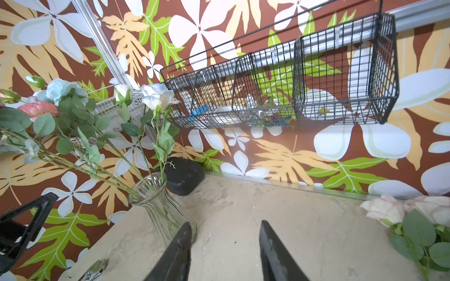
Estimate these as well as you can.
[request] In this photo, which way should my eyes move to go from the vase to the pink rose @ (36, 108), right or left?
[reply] left
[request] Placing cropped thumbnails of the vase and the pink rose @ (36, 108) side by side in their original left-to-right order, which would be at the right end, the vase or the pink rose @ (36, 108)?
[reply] the vase
